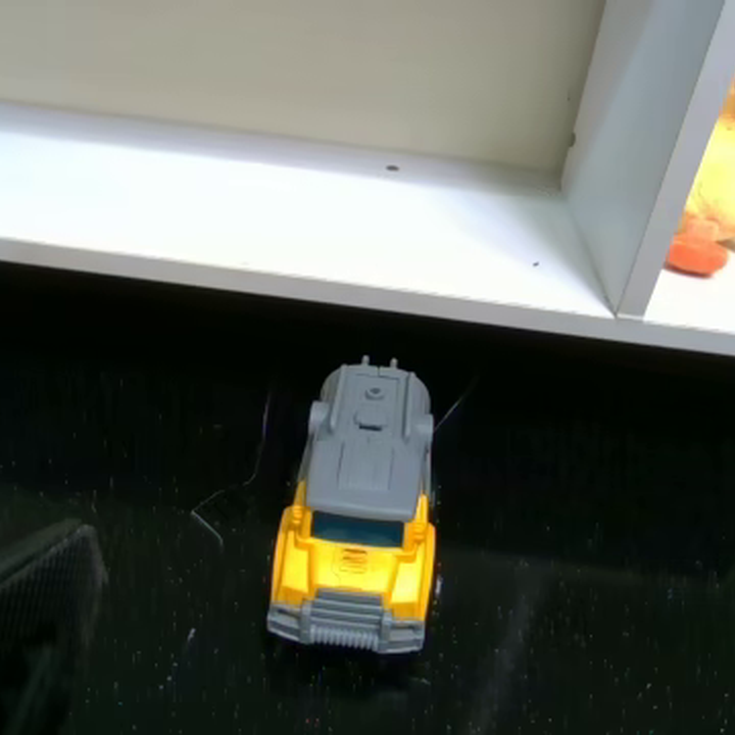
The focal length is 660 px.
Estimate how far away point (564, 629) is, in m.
0.270
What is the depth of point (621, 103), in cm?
33.6
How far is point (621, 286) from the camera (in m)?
0.299
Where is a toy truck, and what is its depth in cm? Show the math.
Location: (358, 537)
Edges: (345, 646), (375, 366)
Size in the image = sqrt((375 - 345)^2 + (646 - 366)^2) = 282 px
Actual size: about 10.9 cm
Distance = focal length * actual size / size in the image = 660 * 10.9 / 282 = 25.5 cm
